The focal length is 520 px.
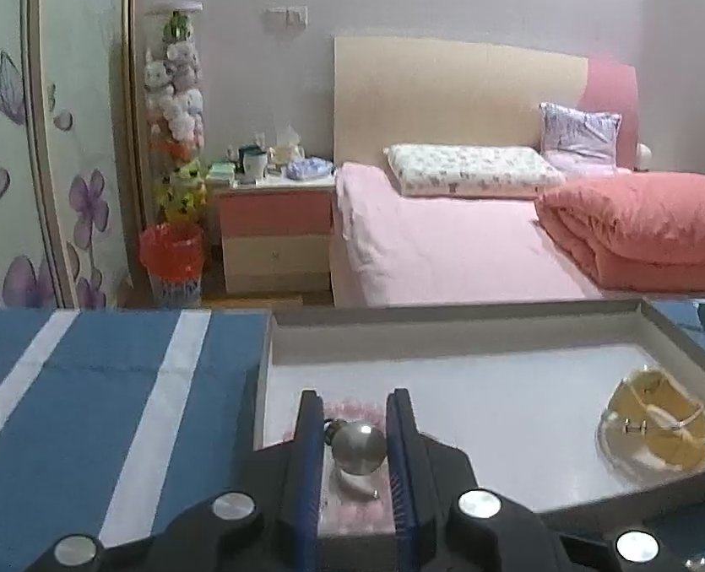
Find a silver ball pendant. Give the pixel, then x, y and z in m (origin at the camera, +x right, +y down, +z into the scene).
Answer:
(361, 448), at (0.002, 0.037, 0.114)

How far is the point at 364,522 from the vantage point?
0.788 ft

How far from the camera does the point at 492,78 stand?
208.6cm

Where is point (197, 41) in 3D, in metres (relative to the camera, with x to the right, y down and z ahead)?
(-0.660, -1.039, 1.970)

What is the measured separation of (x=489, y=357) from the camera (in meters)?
0.391

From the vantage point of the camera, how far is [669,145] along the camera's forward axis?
233.4 centimetres

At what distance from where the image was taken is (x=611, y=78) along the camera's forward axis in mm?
2113

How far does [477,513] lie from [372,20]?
2.259 m

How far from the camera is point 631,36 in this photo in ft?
6.866

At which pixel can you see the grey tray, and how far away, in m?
[678, 334], 0.365 m

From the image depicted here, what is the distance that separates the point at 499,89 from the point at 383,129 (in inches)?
21.71

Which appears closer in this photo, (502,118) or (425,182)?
(425,182)

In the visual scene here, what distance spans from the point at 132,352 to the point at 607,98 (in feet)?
7.942

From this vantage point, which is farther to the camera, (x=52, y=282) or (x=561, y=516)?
(x=52, y=282)

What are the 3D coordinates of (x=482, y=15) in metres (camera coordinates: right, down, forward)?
(0.575, -1.199, 2.029)

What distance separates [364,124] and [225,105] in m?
0.607

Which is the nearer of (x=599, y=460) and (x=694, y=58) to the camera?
(x=599, y=460)

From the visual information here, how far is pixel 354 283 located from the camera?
142.9 centimetres

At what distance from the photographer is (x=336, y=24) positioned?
200.5 cm
